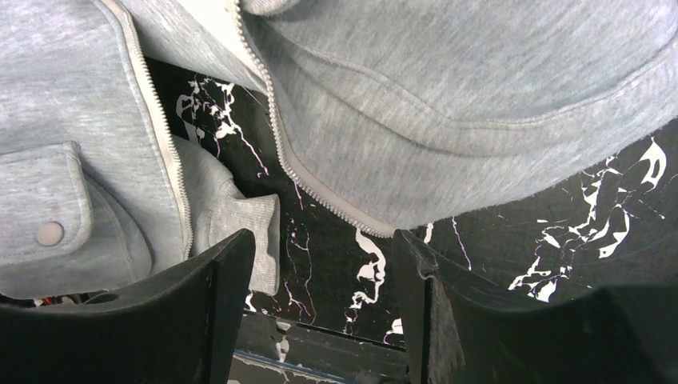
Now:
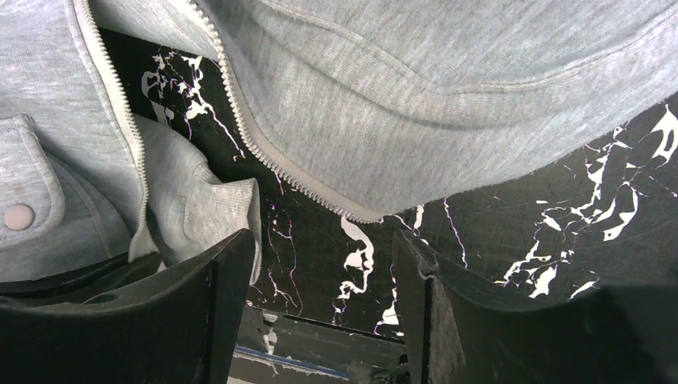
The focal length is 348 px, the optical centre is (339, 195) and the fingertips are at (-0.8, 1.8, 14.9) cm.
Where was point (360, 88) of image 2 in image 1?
[383, 120]
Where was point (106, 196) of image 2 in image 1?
[133, 217]
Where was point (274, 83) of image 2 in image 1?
[306, 113]
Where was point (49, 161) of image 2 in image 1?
[87, 184]
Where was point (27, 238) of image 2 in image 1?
[53, 254]
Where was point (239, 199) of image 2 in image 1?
[262, 213]
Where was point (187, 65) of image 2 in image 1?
[220, 90]
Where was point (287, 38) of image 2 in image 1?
[322, 77]
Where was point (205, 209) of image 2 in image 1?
[229, 222]
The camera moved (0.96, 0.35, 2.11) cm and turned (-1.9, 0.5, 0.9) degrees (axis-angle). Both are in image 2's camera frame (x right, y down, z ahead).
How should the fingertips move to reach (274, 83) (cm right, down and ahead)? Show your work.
In image 1: (306, 113)
Lens distortion: small
Without the rotation = (306, 113) rotated by (1.9, -0.5, -0.9) degrees = (301, 101)
Parallax in x = 301 - 274 = 27 px
Pixels from centre = 301 - 339 = -38 px
Depth = (focal length * move right - pixels from centre * move ahead) / parallax = (348 * 0.96 - (-38) * 2.11) / 27 = (334.08 - (-80.18)) / 27 = 414.26 / 27 = 15.3 cm
Right of the camera = (x - centre x) * depth / focal length = (274 - 339) * 15.3 / 348 = -2.9 cm
Down from the camera = (y - centre y) * depth / focal length = (83 - 195) * 15.3 / 348 = -4.9 cm
From the fingertips = (right, down, depth) - fingertips = (-2.9, -4.9, 15.3) - (-0.8, 1.8, 14.9) = (-2.1, -6.7, 0.4) cm
Between the fingers? no
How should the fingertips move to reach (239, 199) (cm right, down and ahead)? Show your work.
In image 1: (262, 213)
Lens distortion: small
Without the rotation = (262, 213) rotated by (1.9, -0.5, -0.9) degrees = (259, 203)
Parallax in x = 259 - 239 = 20 px
Pixels from centre = 259 - 339 = -80 px
Depth = (focal length * move right - pixels from centre * move ahead) / parallax = (348 * 0.96 - (-80) * 2.11) / 20 = (334.08 - (-168.8)) / 20 = 502.88 / 20 = 25.1 cm
Right of the camera = (x - centre x) * depth / focal length = (239 - 339) * 25.1 / 348 = -7.2 cm
Down from the camera = (y - centre y) * depth / focal length = (199 - 195) * 25.1 / 348 = 0.3 cm
From the fingertips = (right, down, depth) - fingertips = (-7.2, 0.3, 25.1) - (-0.8, 1.8, 14.9) = (-6.4, -1.5, 10.2) cm
Between the fingers? no
